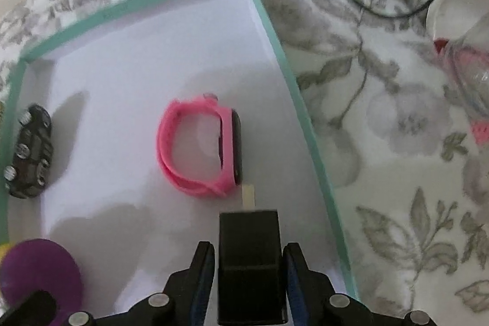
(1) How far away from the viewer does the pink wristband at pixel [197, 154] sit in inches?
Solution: Approximately 6.6 inches
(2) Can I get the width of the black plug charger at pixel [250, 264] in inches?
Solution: Approximately 1.1 inches
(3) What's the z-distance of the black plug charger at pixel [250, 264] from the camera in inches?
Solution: Approximately 4.4 inches
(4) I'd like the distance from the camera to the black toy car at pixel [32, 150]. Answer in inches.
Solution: Approximately 6.1 inches
